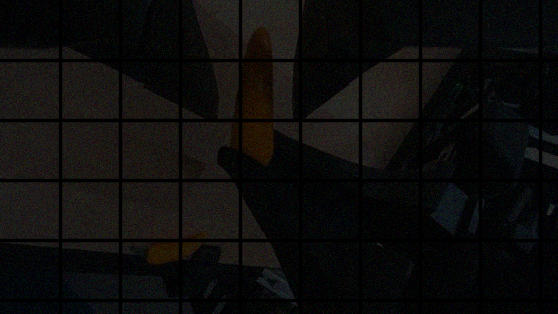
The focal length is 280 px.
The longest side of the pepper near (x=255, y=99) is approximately 4.4 centimetres.
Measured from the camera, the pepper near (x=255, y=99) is 10.0 centimetres away.
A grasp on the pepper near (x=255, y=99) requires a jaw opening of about 1.3 centimetres.
